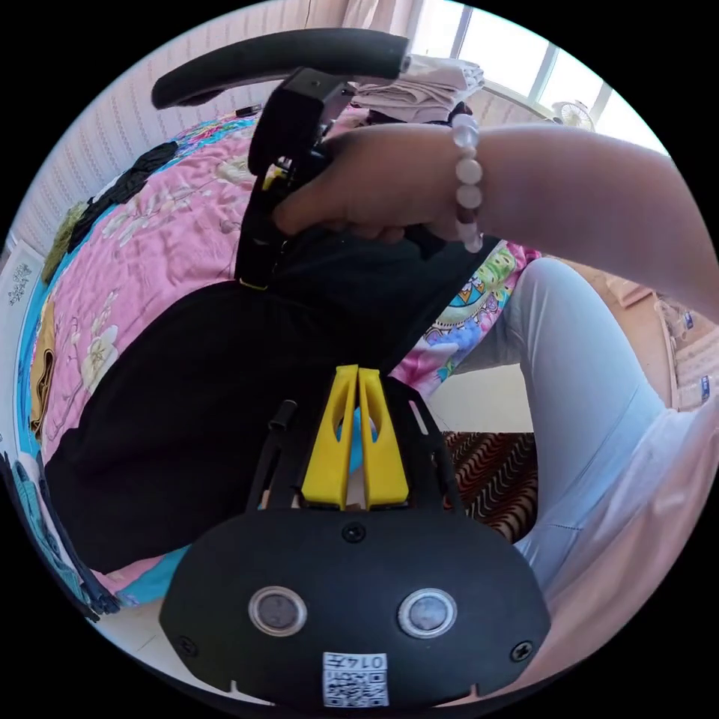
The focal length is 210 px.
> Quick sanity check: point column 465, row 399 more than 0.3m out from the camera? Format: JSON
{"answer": true}
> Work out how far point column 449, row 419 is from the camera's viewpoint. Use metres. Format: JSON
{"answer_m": 0.817}
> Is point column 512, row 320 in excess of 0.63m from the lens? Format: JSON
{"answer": false}
